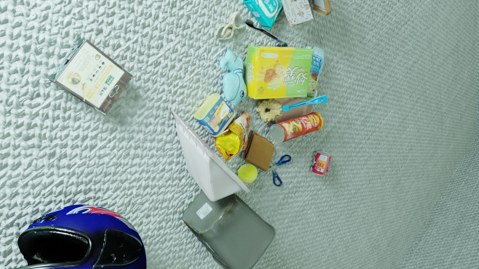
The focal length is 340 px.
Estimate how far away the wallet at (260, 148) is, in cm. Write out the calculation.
Edges: (264, 137), (254, 165)
Physical size ≈ 10.4 cm
Size in pixels = √((264 − 254)² + (165 − 137)²) = 30 px
Distance from the camera = focal length × physical size / size in pixels = 340 × 10.4 / 30 = 117.9 cm
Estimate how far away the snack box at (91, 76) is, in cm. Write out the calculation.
Edges: (66, 56), (119, 96)
Physical size ≈ 14.6 cm
Size in pixels = √((119 − 66)² + (96 − 56)²) = 66 px
Distance from the camera = focal length × physical size / size in pixels = 340 × 14.6 / 66 = 75.2 cm
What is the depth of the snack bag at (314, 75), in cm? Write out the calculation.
Edges: (318, 47), (312, 97)
Physical size ≈ 18.2 cm
Size in pixels = √((318 − 312)² + (97 − 47)²) = 50 px
Distance from the camera = focal length × physical size / size in pixels = 340 × 18.2 / 50 = 123.8 cm
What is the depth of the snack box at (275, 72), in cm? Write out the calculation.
Edges: (246, 72), (310, 72)
Physical size ≈ 20.5 cm
Size in pixels = 310 − 246 = 64 px
Distance from the camera = focal length × physical size / size in pixels = 340 × 20.5 / 64 = 108.9 cm
